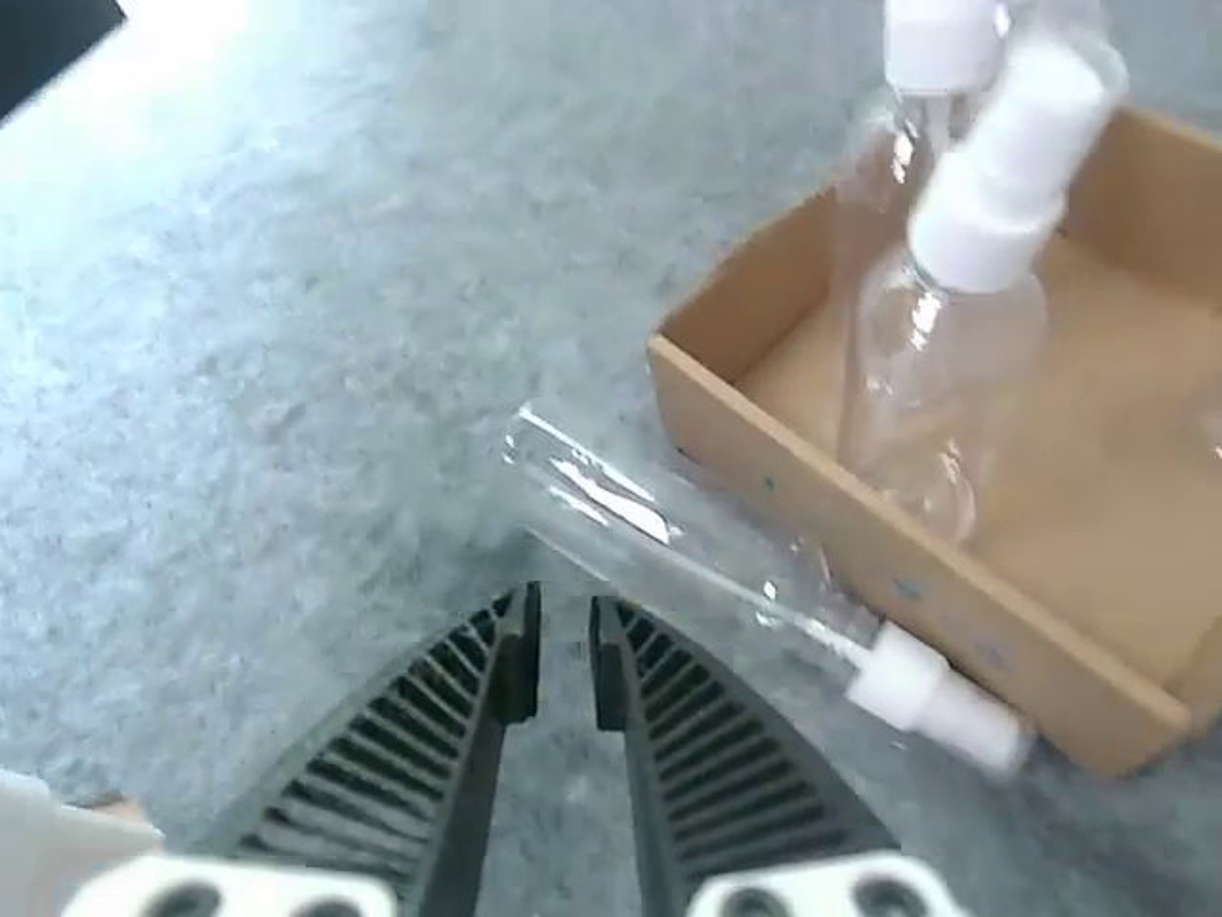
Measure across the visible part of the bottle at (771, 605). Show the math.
Real size ≈ 18.4 cm
Edge pixels: (507, 437), (1020, 765)
Size in the image = sqrt((1020 - 507)^2 + (765 - 437)^2) = 609 px
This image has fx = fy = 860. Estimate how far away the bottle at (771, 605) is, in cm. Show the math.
Distance from the camera = focal length * real size / size in the image = 860 * 18.4 / 609 = 26.0 cm
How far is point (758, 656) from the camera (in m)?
0.25
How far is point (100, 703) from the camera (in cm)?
27.1
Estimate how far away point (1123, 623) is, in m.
0.23
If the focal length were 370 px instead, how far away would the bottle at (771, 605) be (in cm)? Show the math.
Distance from the camera = focal length * real size / size in the image = 370 * 18.4 / 609 = 11.2 cm
